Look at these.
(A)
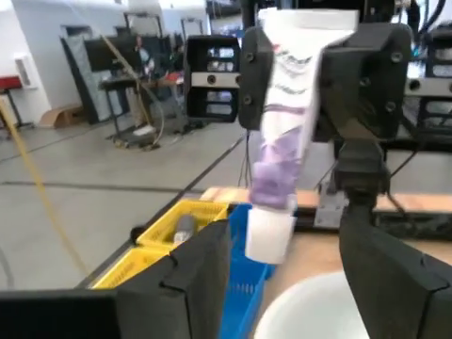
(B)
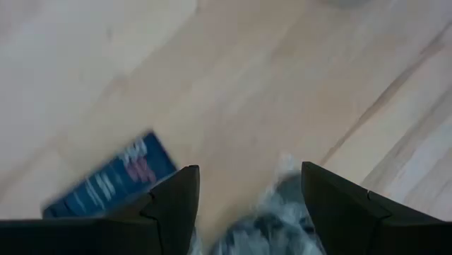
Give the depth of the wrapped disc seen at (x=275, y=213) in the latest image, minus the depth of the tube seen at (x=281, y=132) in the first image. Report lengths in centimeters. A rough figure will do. 9 cm.
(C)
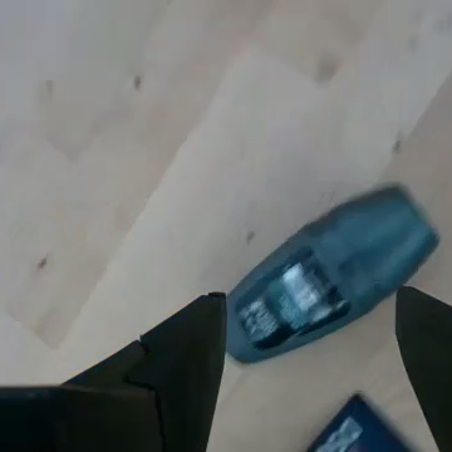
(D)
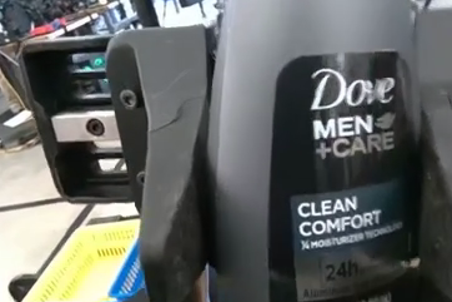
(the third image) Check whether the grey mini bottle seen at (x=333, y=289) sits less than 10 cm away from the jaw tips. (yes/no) Yes.
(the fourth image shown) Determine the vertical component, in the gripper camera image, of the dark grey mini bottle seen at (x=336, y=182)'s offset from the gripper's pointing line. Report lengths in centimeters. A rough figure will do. 3 cm up.
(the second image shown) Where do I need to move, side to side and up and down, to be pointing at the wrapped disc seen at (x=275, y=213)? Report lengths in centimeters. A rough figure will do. 3 cm to the right, 9 cm down.
